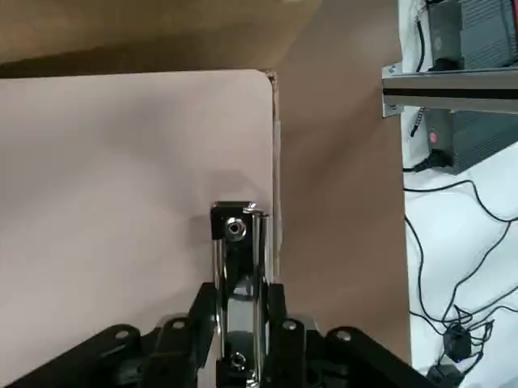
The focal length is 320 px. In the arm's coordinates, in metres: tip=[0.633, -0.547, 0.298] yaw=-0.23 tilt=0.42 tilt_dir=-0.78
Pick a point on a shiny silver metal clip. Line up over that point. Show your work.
Shiny silver metal clip: at (239, 290)
Going straight down, the gripper lands at: (243, 300)
Offset right in the picture ≈ -0.004 m
Offset up in the picture ≈ 0.011 m
Picture right, in the arm's axes = (cos(yaw), sin(yaw)) = (cos(-0.23), sin(-0.23)) = (0.974, -0.228)
Picture up, in the arm's axes = (-sin(yaw), cos(yaw)) = (0.228, 0.974)
Move = offset right × picture right + offset up × picture up = -0.004 × (0.974, -0.228) + 0.011 × (0.228, 0.974) = (-0.001, 0.012) m
New position = tip + move = (0.633, -0.547) + (-0.001, 0.012) = (0.632, -0.535) m
Length of the move = √((-0.001)² + 0.012²) = 0.012 m
Lined up before moving (within 0.02 m)? 0.012 < 0.02, so yes
